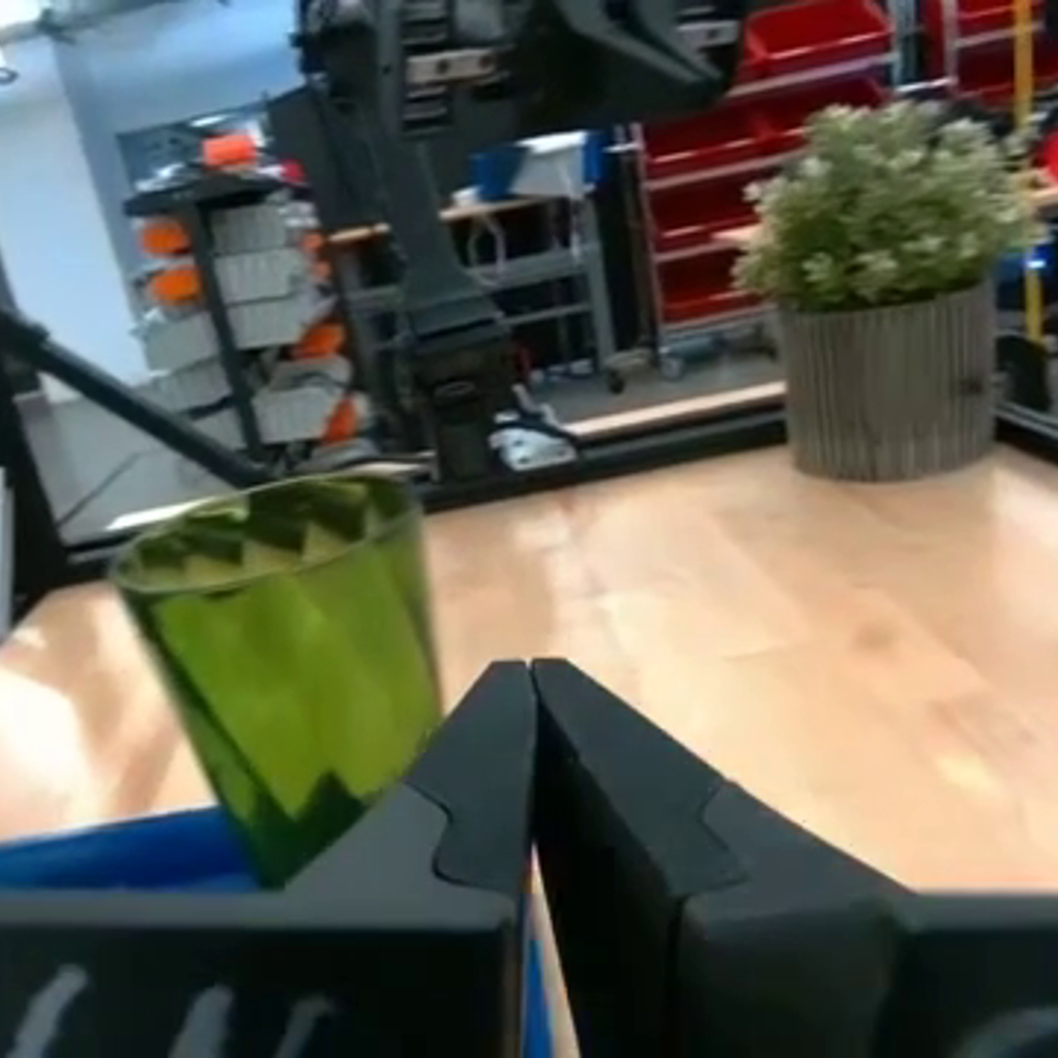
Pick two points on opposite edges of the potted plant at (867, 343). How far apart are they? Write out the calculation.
Real size: about 22.3 cm
Edge pixels: (842, 476), (913, 104)
Apparent size = sqrt((913 - 842)^2 + (476 - 104)^2) = 379 px
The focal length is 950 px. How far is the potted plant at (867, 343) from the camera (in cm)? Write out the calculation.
Depth = focal length * real size / apparent size = 950 * 22.3 / 379 = 55.9 cm
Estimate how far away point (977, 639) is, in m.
0.39
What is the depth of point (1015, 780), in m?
0.31
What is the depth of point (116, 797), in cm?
41.4
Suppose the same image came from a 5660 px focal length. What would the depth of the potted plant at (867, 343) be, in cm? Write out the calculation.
Depth = focal length * real size / apparent size = 5660 * 22.3 / 379 = 333.0 cm
